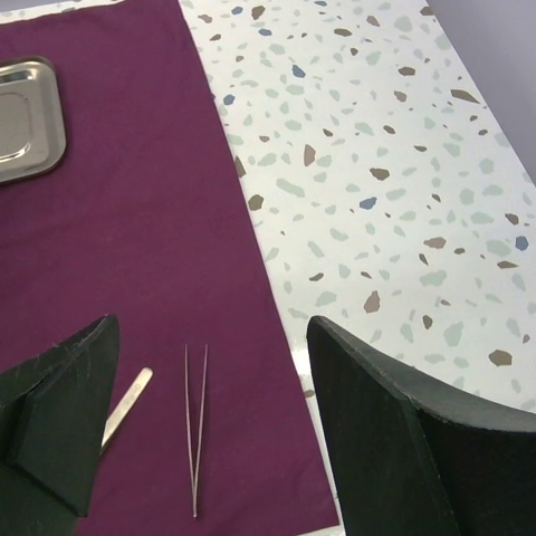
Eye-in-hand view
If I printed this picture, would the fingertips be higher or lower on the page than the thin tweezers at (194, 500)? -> higher
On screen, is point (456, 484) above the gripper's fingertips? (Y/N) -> N
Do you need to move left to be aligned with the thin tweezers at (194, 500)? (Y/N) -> Y
